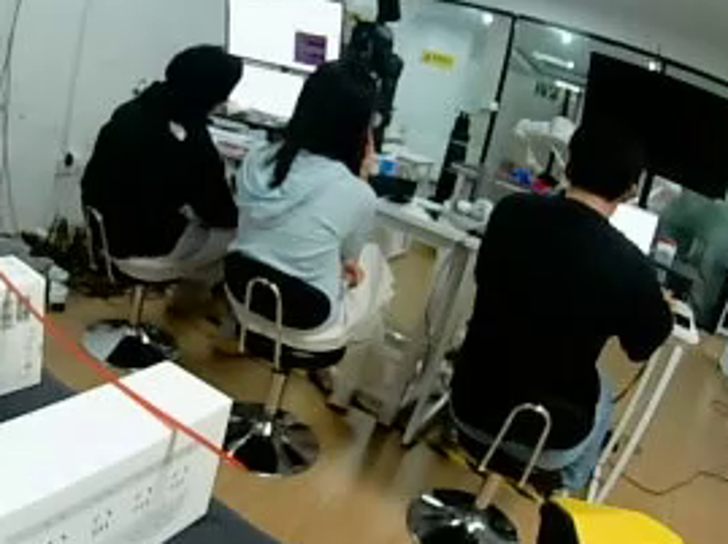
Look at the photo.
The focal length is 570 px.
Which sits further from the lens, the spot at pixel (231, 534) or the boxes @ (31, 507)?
the spot at pixel (231, 534)
